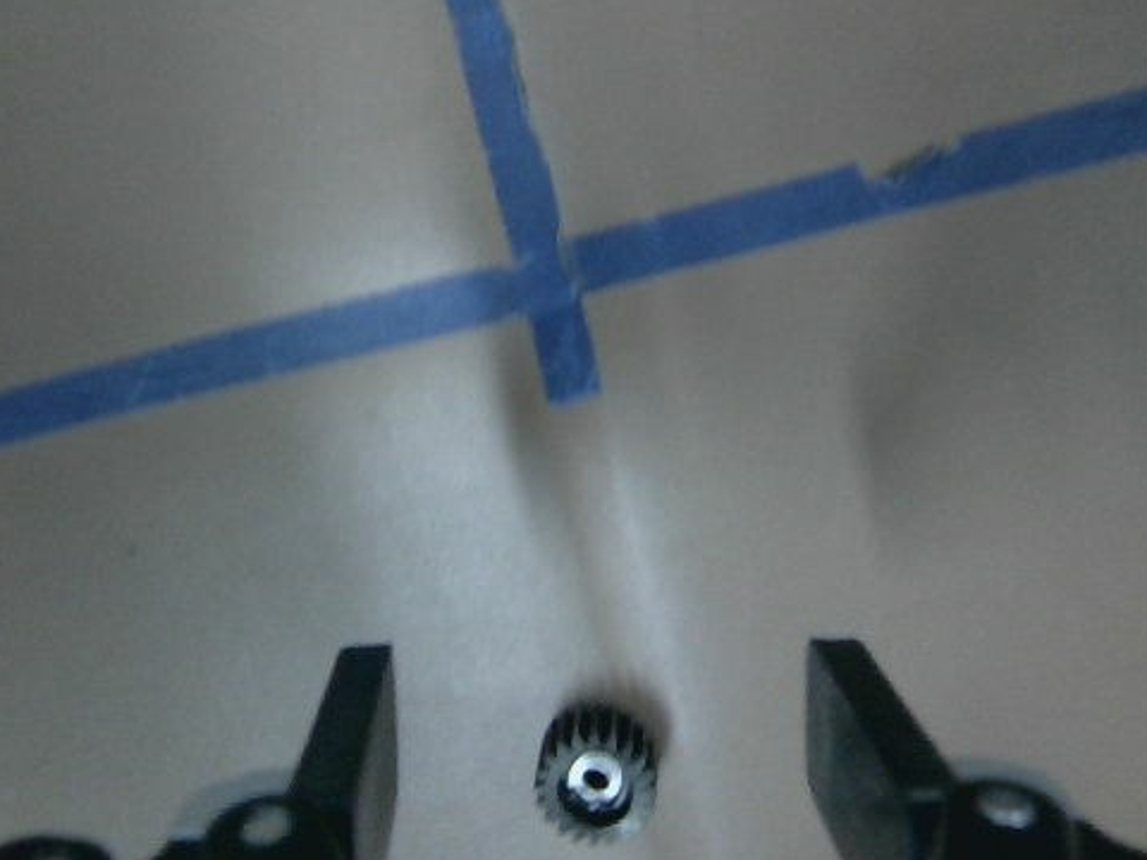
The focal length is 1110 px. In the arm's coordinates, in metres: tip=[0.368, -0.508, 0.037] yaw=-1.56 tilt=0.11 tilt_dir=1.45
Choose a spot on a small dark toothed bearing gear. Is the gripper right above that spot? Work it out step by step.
Small dark toothed bearing gear: at (598, 777)
Where the gripper would land: (608, 592)
Error right in the image ≈ -0.002 m
Error up in the image ≈ -0.036 m
Image right, in the arm's axes = (cos(yaw), sin(yaw)) = (cos(-1.56), sin(-1.56)) = (0.011, -1.000)
Image up, in the arm's axes = (-sin(yaw), cos(yaw)) = (1.000, 0.011)
Move = error right × image right + error up × image up = -0.002 × (0.011, -1.000) + (-0.036) × (1.000, 0.011) = (-0.036, 0.002) m
New position = tip + move = (0.368, -0.508) + (-0.036, 0.002) = (0.332, -0.506) m
Length of the move = √((-0.036)² + 0.002²) = 0.036 m
Lined up (within 0.02 m)? 0.036 ≥ 0.02, so no
